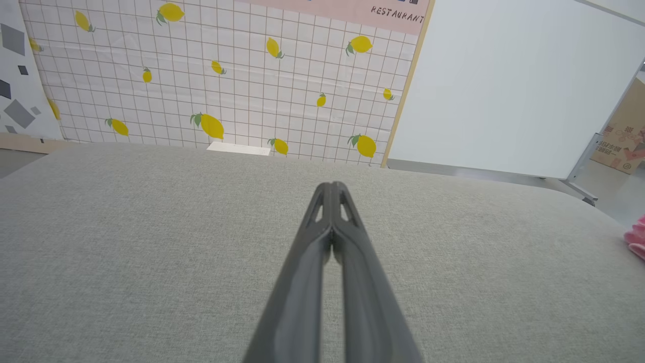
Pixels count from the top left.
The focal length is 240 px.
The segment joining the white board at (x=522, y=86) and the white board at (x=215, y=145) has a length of 128.4 centimetres.
